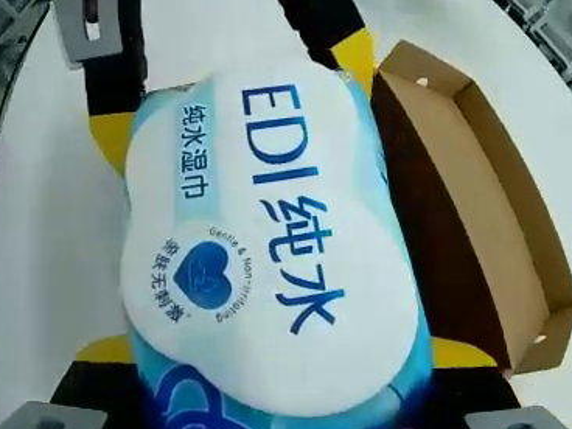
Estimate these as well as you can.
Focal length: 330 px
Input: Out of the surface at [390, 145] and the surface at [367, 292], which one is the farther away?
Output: surface at [390, 145]
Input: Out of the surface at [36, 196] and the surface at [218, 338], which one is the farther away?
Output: surface at [36, 196]
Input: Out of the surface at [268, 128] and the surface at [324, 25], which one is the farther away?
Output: surface at [324, 25]
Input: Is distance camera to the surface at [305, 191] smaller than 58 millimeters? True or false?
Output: False
